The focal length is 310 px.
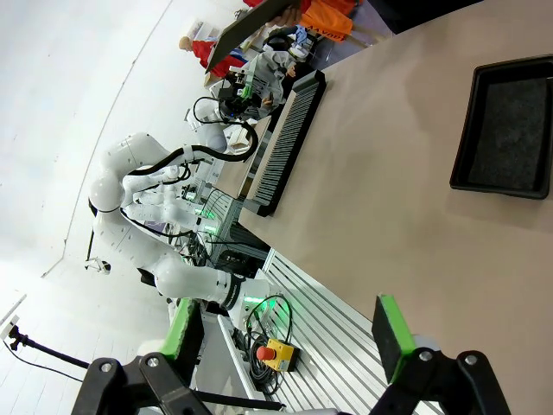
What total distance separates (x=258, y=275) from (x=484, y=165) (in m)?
0.967

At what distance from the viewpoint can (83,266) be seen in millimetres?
4878

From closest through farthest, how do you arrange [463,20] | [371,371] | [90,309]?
1. [463,20]
2. [371,371]
3. [90,309]

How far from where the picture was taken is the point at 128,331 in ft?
12.404

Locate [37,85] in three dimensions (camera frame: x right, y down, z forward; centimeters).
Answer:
(-402.4, -216.3, 377.4)

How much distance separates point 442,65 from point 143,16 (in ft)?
17.998

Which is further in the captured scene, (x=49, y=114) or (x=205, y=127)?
(x=49, y=114)

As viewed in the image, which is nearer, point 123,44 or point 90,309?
point 90,309

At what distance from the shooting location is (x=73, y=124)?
4.279 meters

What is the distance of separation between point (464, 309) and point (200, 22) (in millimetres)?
5314

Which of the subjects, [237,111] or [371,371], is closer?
[371,371]

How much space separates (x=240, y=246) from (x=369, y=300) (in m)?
1.755

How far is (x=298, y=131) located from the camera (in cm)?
89.6

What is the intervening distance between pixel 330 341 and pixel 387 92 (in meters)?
0.583

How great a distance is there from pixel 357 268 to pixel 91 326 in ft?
13.526

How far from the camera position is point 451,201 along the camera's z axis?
370 mm

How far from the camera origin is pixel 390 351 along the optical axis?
0.331 ft

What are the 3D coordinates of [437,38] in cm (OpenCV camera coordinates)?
(31.2, -34.2, 48.2)

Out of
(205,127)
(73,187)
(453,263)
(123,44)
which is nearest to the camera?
(453,263)

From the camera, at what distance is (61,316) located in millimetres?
3178

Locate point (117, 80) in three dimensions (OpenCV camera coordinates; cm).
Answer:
(-267.9, -222.5, 439.1)

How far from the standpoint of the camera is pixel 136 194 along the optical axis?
81.05 inches

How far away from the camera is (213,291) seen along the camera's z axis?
3.246 ft
